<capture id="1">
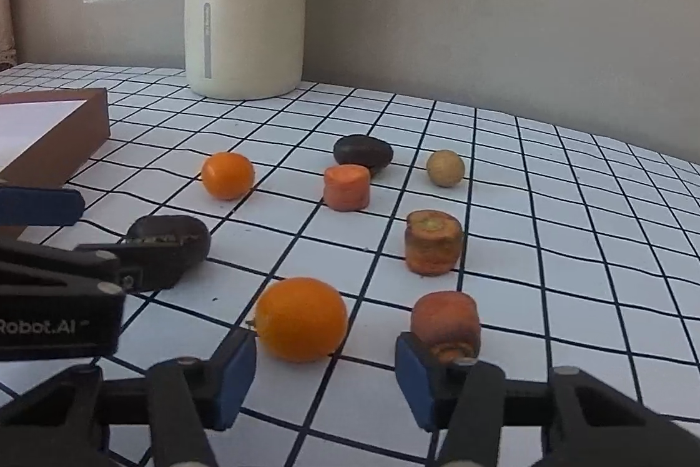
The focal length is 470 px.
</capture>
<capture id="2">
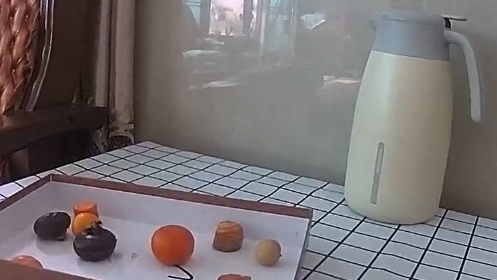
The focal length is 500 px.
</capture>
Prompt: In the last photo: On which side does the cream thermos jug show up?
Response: right

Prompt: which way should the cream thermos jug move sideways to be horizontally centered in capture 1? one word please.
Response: right

